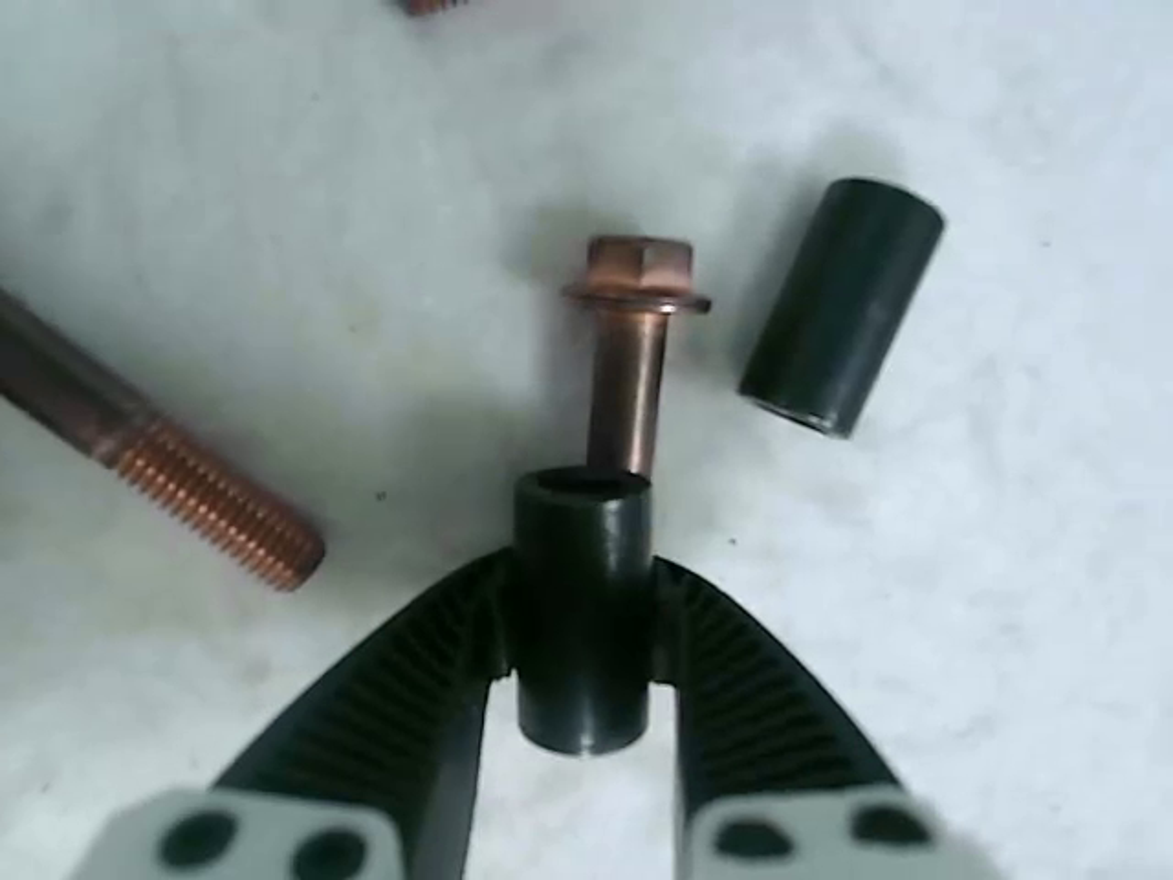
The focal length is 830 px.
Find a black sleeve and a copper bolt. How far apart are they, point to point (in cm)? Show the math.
Black sleeve: at (583, 532), depth ~ 10.7 cm
Copper bolt: at (633, 351), depth ~ 12.0 cm
Gap in the image plane ~ 2.6 cm
Depth gap = 12.0 - 10.7 = 1.3 cm
Total distance = sqrt(gap in the image plane**2 + depth gap**2) = sqrt(2.6**2 + 1.3**2) = 2.9 cm
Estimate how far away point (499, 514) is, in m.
0.124
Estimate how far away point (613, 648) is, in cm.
11.1
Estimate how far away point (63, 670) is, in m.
0.112
